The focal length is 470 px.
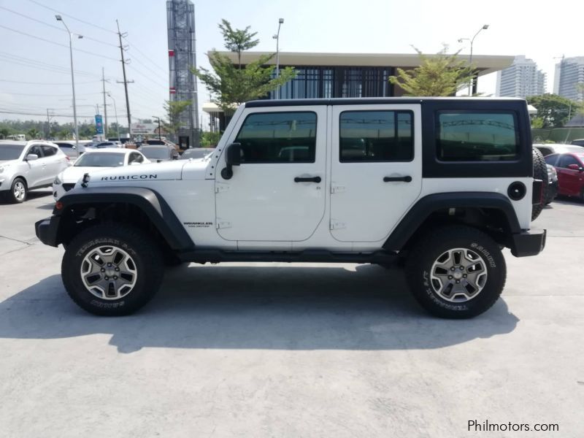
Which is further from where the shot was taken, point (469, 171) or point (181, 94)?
point (181, 94)

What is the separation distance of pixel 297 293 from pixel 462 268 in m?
1.78

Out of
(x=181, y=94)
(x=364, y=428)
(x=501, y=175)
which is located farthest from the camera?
(x=181, y=94)

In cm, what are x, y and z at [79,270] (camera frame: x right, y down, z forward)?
(-199, 48, 438)

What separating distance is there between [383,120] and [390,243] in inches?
44.9

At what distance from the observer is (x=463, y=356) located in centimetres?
364

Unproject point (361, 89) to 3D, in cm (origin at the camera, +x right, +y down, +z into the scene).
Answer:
(584, -1086, 3919)

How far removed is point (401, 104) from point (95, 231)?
3.07 metres

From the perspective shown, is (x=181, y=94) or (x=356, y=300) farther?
(x=181, y=94)

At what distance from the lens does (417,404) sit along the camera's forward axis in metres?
2.97

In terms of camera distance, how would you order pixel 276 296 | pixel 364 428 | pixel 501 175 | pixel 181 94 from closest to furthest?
pixel 364 428, pixel 501 175, pixel 276 296, pixel 181 94

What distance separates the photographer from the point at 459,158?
14.2 feet

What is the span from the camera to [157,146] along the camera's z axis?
1625 centimetres

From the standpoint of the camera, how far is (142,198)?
4230 mm

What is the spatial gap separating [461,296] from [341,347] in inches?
53.0

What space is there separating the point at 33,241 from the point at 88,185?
4127mm

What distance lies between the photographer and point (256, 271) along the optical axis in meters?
6.12

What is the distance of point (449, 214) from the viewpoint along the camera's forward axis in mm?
4535

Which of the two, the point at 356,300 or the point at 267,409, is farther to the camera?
the point at 356,300

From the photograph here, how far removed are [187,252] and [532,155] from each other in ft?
10.9

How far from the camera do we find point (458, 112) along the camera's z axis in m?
4.31

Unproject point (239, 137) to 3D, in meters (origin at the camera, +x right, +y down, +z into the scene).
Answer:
(-0.50, -0.77, 4.39)

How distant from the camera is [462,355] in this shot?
3.67 meters
